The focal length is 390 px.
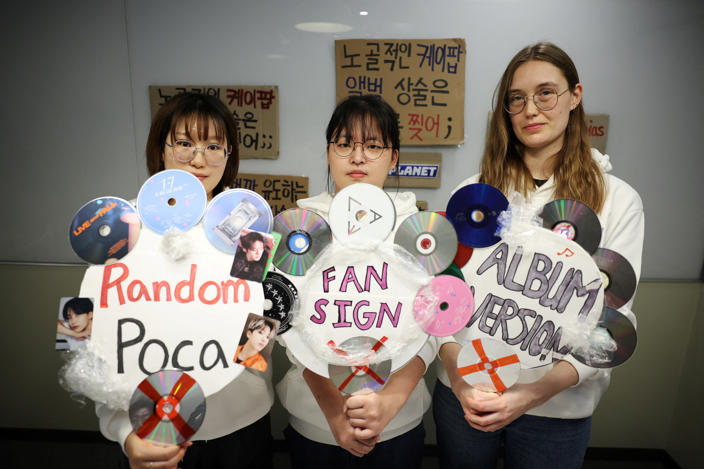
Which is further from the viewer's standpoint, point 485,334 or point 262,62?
point 262,62

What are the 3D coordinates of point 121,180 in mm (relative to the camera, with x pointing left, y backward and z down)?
(975, -1632, -229)

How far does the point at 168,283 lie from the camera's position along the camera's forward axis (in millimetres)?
648

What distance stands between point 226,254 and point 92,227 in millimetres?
220

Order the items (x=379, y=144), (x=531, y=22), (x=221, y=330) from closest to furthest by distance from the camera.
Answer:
1. (x=221, y=330)
2. (x=379, y=144)
3. (x=531, y=22)

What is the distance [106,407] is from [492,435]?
32.5 inches

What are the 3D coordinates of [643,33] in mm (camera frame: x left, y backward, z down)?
(-1107, -1464, -765)

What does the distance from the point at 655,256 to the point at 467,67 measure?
1.11 meters

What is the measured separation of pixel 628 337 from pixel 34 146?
2.10m

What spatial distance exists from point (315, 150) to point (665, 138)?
139cm

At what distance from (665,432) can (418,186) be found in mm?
1526

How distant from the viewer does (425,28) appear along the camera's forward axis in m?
1.48

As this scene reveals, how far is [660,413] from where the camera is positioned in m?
1.67

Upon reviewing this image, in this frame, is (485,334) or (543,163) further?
(543,163)

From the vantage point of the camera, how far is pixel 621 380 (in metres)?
1.63

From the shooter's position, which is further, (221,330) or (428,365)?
(428,365)

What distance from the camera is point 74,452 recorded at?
1.71 meters

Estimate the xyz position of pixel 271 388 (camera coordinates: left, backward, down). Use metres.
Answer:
(0.21, -1.00, 0.40)

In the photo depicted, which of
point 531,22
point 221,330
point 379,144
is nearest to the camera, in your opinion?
point 221,330

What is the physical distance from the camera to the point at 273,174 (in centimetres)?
161

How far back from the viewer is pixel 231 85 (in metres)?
1.55

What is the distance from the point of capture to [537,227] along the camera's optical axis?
0.67m

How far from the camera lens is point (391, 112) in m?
0.93
